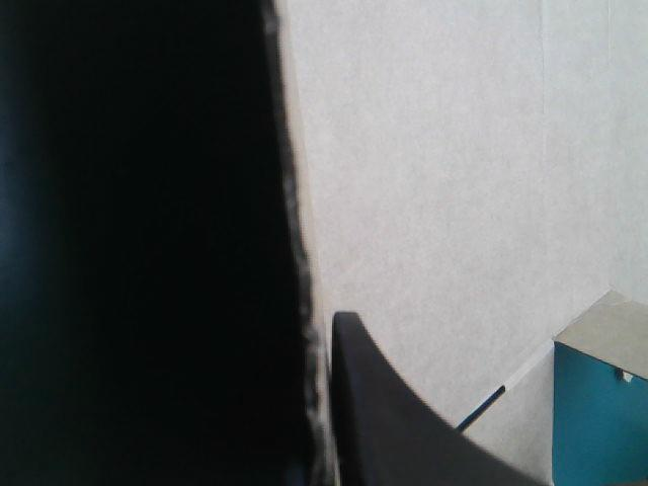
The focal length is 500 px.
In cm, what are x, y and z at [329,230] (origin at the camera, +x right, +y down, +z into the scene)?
(0.3, 0.4, 16.8)

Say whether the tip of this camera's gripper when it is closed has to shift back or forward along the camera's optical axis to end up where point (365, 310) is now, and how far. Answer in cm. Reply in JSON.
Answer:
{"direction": "forward", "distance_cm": 6.4}

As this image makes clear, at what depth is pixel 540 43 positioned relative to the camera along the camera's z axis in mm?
258

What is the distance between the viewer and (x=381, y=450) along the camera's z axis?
0.07 metres

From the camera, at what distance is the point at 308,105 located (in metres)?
0.16

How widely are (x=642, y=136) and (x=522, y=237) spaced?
188 millimetres

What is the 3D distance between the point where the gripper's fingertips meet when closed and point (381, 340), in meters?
0.08

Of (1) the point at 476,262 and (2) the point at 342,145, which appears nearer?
(2) the point at 342,145

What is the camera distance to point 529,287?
0.27 m

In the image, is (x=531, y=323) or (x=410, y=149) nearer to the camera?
(x=410, y=149)

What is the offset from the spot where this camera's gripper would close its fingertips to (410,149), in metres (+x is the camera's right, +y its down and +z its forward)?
(0.034, -0.058, 0.074)

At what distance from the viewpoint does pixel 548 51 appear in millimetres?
265

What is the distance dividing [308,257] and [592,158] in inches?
9.33

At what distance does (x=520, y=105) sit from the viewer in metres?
0.25

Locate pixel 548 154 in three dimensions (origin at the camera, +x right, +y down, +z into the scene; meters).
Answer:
(0.124, -0.035, 0.275)

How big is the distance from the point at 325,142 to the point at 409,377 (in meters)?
0.10

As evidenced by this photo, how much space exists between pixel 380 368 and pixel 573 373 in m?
0.26

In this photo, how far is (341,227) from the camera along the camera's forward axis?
0.17 metres

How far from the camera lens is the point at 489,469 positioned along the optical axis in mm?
60

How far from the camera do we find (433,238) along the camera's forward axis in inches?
8.23

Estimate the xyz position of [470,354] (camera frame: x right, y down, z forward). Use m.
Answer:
(0.071, 0.064, 0.236)

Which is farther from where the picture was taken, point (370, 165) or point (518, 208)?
point (518, 208)

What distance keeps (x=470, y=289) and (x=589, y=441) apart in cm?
14.4

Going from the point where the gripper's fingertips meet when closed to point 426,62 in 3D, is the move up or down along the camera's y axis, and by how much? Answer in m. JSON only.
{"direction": "up", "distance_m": 0.093}

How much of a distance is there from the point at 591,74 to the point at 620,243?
12.8 centimetres
